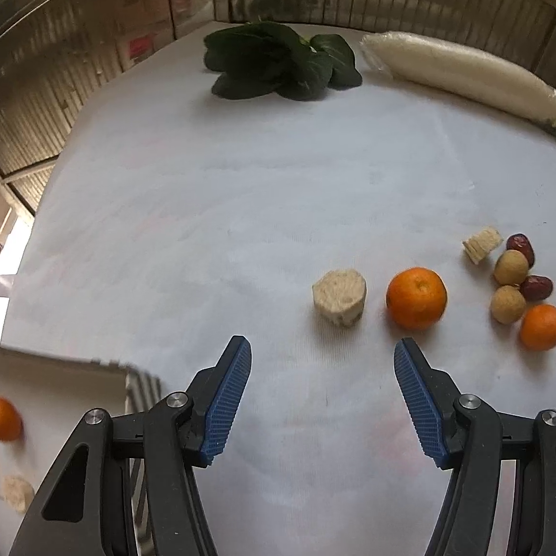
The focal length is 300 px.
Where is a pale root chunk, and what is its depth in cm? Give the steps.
Pixel: (339, 297)
Endpoints: (339, 269), (339, 325)
Apparent span = 325 − 269 = 56 px
Physical span ≈ 2.9 cm
Distance = focal length × physical span / apparent span = 300 × 2.9 / 56 = 15.5 cm
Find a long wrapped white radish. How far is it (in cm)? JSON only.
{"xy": [465, 78], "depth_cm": 25.8}
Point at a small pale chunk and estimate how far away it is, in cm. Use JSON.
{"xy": [482, 244], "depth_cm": 16.9}
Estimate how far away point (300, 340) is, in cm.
15.4
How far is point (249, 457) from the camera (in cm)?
12.4
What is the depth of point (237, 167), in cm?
20.7
